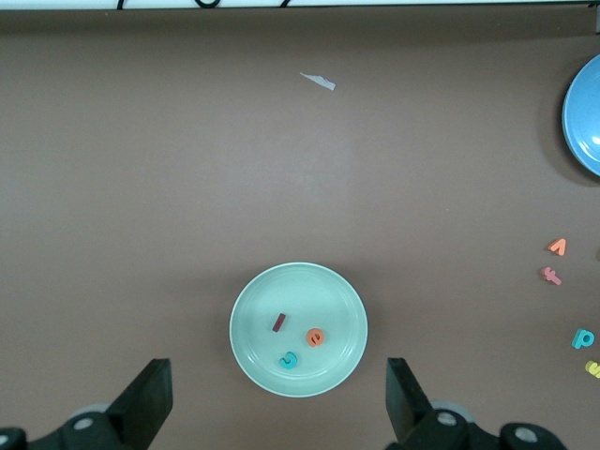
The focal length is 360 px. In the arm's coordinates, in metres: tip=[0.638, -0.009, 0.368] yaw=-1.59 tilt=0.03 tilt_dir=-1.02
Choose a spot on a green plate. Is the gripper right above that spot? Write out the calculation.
Green plate: at (315, 299)
Going straight down, the gripper lands at: (290, 252)
Offset right in the picture ~ 0.035 m
Offset up in the picture ~ -0.069 m
Picture right, in the arm's axes = (cos(yaw), sin(yaw)) = (cos(-1.59), sin(-1.59)) = (-0.019, -1.000)
Picture up, in the arm's axes = (-sin(yaw), cos(yaw)) = (1.000, -0.019)
Move = offset right * picture right + offset up * picture up = 0.035 * (-0.019, -1.000) + (-0.069) * (1.000, -0.019) = (-0.070, -0.034) m
Target = tip + move = (0.638, -0.009) + (-0.070, -0.034) = (0.568, -0.043) m
Distance to move = sqrt((-0.070)**2 + (-0.034)**2) = 0.078 m
Lined up (within 0.02 m)? 0.078 >= 0.02, so no
